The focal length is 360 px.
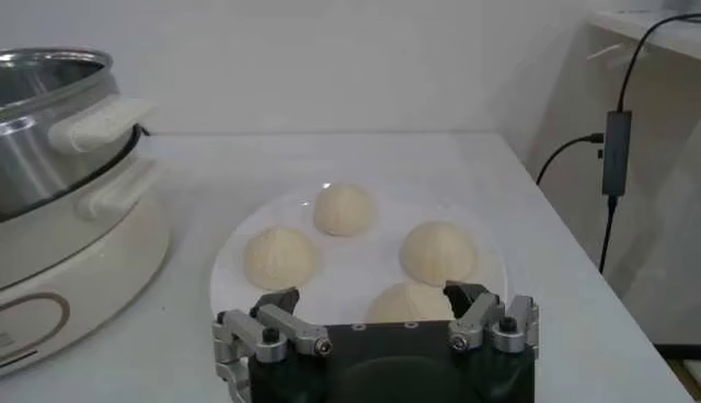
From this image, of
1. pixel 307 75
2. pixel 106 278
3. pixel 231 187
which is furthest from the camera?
pixel 307 75

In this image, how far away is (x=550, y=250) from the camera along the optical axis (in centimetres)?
44.4

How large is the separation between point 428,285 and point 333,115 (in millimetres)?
449

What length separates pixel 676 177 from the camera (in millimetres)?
567

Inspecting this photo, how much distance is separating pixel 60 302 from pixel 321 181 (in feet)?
1.212

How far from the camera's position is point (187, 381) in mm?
304

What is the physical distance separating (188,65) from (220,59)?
63mm

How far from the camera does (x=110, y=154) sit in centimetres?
33.4

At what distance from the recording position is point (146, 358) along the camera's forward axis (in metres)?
0.325

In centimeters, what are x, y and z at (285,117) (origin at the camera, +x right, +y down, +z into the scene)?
(-13.9, -18.5, 73.6)

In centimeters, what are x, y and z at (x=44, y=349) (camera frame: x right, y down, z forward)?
(-28.7, 13.1, 33.2)

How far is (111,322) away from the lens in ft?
1.194

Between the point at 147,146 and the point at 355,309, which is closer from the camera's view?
the point at 355,309

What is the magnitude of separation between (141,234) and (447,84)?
0.564 metres

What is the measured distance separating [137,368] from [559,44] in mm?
761

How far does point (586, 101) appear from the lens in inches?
25.34

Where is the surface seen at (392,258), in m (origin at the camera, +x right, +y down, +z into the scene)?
(0.046, 0.060, 0.430)

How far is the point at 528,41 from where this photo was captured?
62.3 cm

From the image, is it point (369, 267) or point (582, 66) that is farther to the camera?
point (582, 66)

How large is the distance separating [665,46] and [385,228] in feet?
1.353

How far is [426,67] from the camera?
662 mm

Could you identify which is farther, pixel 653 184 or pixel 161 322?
pixel 653 184

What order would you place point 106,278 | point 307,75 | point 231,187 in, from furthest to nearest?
point 307,75
point 231,187
point 106,278
